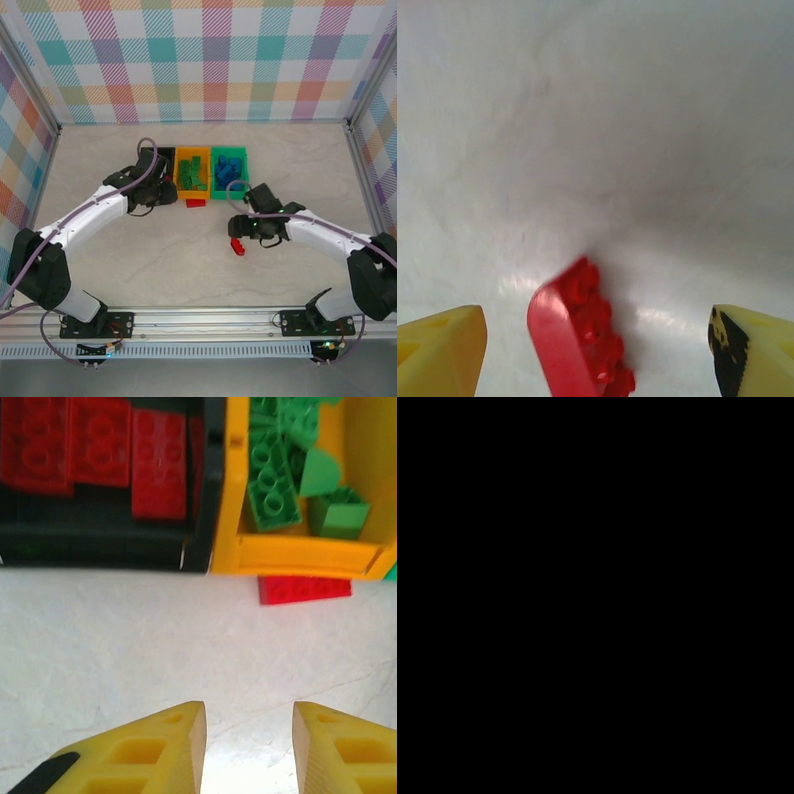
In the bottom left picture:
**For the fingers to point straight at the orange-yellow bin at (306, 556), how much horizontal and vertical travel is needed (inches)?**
Right 1.4 in; up 0.3 in.

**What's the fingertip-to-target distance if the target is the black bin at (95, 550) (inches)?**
Roughly 5.0 in.

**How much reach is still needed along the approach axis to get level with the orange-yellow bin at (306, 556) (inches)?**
Roughly 4.9 in.

